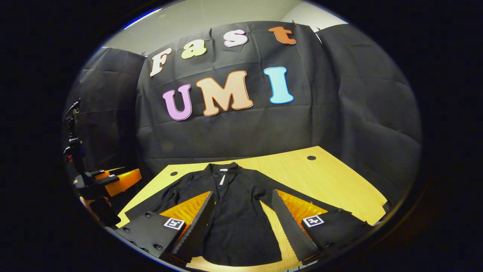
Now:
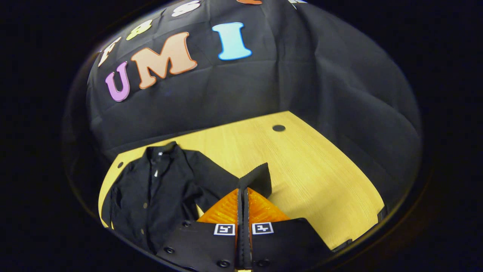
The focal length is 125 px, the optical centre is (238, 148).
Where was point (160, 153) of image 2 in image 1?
[223, 169]
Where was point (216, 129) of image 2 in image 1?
[266, 157]
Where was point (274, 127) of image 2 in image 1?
[308, 157]
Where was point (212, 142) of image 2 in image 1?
[264, 165]
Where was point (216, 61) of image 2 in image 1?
[267, 103]
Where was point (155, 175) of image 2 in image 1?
[220, 184]
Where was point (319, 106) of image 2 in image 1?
[341, 140]
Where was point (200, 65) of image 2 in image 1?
[255, 105]
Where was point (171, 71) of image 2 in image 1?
[232, 106]
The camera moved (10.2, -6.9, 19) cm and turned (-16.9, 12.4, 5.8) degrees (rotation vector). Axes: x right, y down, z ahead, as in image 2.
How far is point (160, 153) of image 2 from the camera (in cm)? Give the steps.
Same point in image 1: (223, 169)
Lens distortion: too large to triangulate
Depth ≈ 45.6 cm
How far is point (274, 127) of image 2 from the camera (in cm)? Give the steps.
Same point in image 1: (308, 157)
Lens distortion: too large to triangulate
Depth ≈ 50.0 cm
